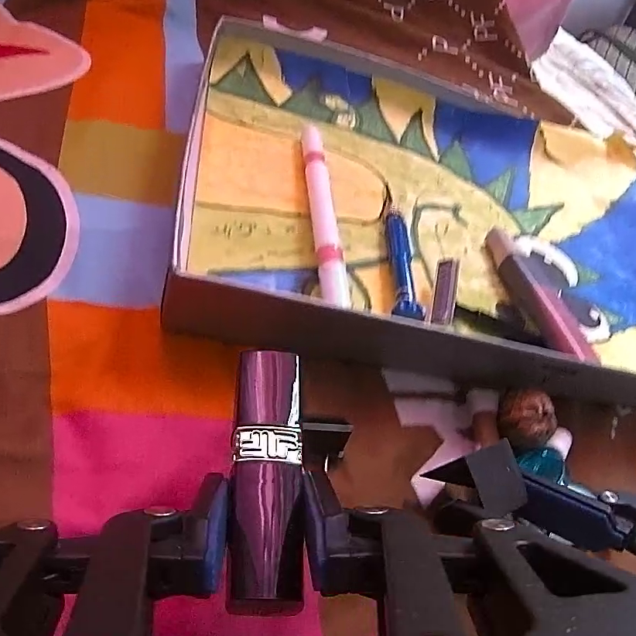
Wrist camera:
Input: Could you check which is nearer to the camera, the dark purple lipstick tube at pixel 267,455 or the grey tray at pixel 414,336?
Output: dark purple lipstick tube
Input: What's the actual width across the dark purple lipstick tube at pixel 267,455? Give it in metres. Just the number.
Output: 0.018
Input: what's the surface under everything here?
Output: a colorful patterned cloth
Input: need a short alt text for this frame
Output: A gripper holds a shiny purple tube near a shallow box with pens in it, on a brightly patterned cloth.
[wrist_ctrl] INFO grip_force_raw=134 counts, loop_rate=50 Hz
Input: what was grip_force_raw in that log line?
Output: 134 counts
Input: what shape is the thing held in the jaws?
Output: It's a long, slim tube with a silver band around it.
